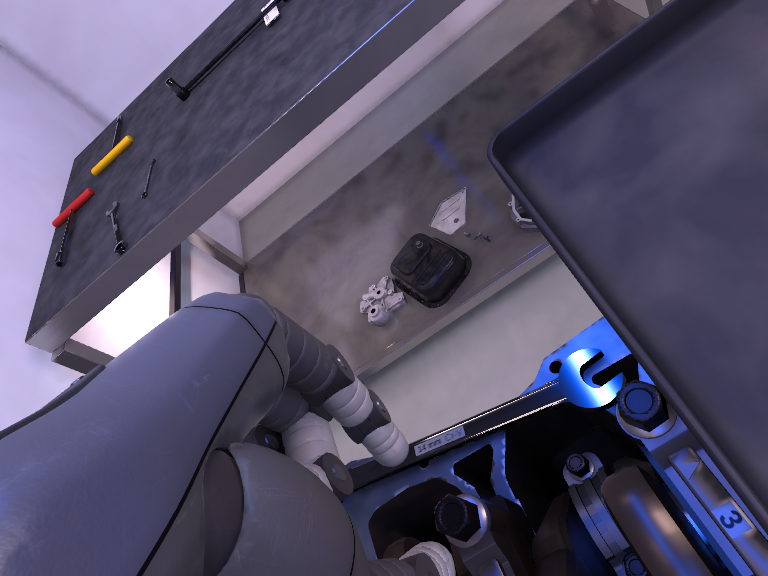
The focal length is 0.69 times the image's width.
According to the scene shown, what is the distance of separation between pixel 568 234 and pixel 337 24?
952mm

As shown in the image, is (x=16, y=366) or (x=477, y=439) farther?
(x=16, y=366)

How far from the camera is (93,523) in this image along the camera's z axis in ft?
0.227

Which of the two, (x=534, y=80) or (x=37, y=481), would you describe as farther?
(x=534, y=80)

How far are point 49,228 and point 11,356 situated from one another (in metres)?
0.474

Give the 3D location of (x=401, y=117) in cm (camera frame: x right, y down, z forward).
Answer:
(7.2, -70.2, 219.8)

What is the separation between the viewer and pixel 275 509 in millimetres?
93

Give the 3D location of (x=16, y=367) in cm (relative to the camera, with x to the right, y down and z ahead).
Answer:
(-81.3, 17.6, 118.1)

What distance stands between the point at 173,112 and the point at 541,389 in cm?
132.5

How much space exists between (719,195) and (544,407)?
0.122 meters

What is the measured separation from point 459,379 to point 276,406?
51.35 inches

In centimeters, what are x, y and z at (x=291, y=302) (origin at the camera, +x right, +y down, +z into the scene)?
(-32.2, 5.0, 185.6)

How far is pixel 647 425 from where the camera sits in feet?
0.593

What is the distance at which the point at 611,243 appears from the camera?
7.68 inches

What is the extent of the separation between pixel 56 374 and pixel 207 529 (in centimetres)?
139.2

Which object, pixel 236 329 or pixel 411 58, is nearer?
pixel 236 329

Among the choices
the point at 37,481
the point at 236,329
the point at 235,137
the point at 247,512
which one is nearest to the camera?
the point at 37,481

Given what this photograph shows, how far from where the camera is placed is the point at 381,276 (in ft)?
5.430

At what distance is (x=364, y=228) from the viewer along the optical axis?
1820mm

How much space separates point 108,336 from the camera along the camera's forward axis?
1.456 metres

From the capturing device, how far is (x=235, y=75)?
120.3cm

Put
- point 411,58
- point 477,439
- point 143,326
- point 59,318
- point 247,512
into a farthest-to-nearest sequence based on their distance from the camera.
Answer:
point 411,58, point 143,326, point 59,318, point 477,439, point 247,512

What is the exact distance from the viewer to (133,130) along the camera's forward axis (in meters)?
1.463
